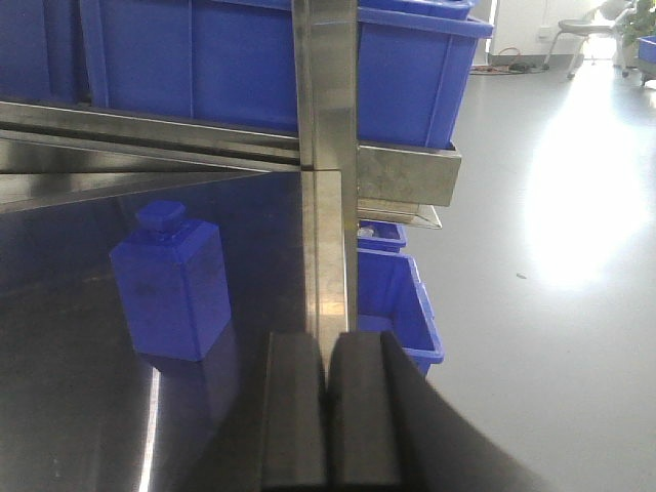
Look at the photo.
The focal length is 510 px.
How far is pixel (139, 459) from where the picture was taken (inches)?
roughly 9.9 in

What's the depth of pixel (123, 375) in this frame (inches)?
roughly 11.1 in

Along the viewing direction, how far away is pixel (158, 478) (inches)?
roughly 9.8 in

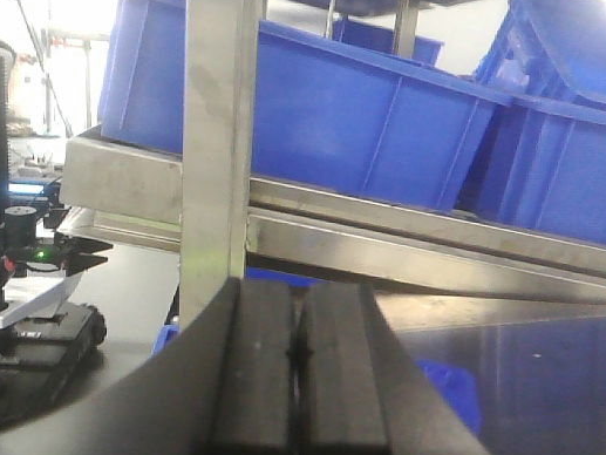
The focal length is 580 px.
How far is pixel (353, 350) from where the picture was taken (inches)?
roughly 3.6 in

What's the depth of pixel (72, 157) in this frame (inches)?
roughly 22.5 in

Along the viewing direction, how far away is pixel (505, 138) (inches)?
roughly 27.4 in

